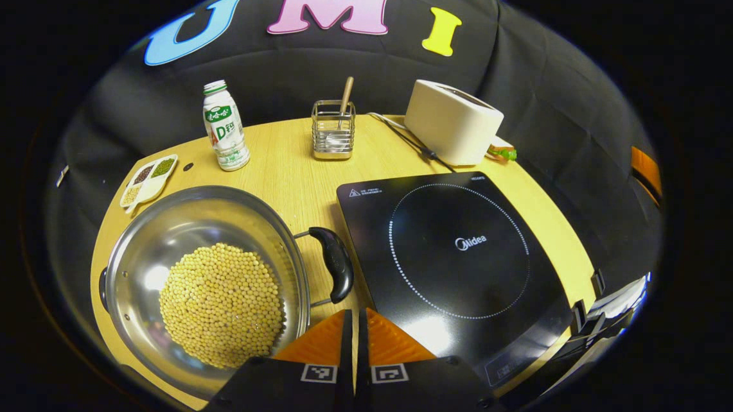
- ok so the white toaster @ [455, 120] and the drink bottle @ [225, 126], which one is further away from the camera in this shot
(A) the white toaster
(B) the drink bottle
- (A) the white toaster
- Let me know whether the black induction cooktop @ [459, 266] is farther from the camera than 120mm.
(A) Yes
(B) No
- (A) Yes
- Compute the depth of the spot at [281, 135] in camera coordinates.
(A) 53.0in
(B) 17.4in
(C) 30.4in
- (B) 17.4in
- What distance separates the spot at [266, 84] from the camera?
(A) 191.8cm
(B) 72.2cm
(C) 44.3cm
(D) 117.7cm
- (C) 44.3cm
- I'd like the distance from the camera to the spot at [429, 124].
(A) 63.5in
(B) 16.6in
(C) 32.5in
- (B) 16.6in
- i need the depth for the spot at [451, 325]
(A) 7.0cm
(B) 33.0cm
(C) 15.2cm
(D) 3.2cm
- (C) 15.2cm
